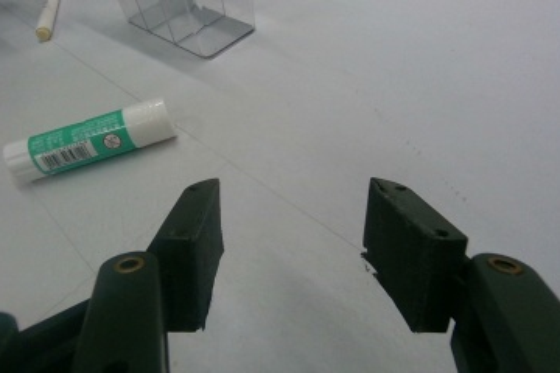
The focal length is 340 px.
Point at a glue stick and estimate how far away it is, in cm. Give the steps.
Location: (75, 145)
Opposite edges: (8, 166), (168, 116)
Size in pixels = sqrt((168 - 8)^2 + (166 - 116)^2) = 168 px
True size: about 9.5 cm
Depth = focal length * true size / size in pixels = 340 * 9.5 / 168 = 19.2 cm
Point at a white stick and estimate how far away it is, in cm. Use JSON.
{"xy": [47, 16], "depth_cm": 33.6}
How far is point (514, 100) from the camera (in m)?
0.205
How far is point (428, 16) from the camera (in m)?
0.270
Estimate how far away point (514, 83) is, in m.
0.214
